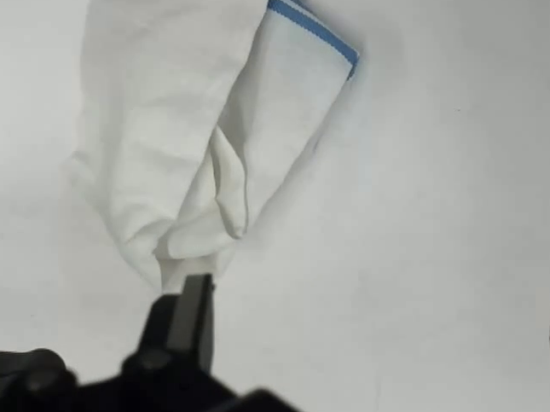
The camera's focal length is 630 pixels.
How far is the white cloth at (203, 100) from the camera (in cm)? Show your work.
Actual span ≈ 18.4 cm
Edge pixels: (83, 93), (328, 109)
Apparent span = √((328 - 83)² + (109 - 93)²) = 246 px
Depth = focal length · actual span / apparent span = 630 · 18.4 / 246 = 47.1 cm
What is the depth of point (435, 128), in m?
0.440
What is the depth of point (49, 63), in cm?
47.0
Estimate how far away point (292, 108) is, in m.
0.450
